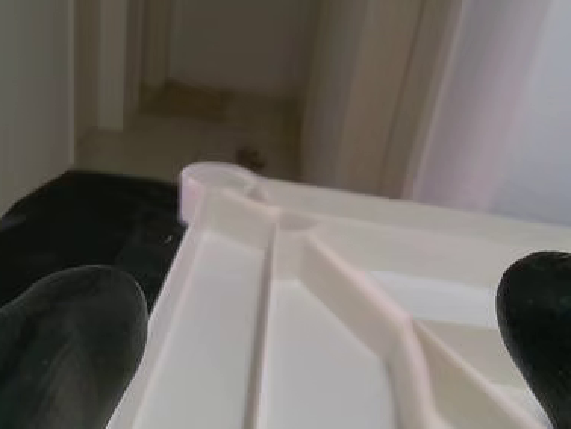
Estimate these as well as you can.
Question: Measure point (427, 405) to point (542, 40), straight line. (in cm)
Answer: About 36.3 cm

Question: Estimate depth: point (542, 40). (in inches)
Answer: About 20.3 in

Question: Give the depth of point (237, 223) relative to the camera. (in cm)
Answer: About 40.3 cm

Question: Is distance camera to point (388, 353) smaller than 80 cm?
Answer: Yes

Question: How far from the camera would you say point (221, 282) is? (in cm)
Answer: About 34.0 cm

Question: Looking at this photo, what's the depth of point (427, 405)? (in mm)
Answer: About 275 mm

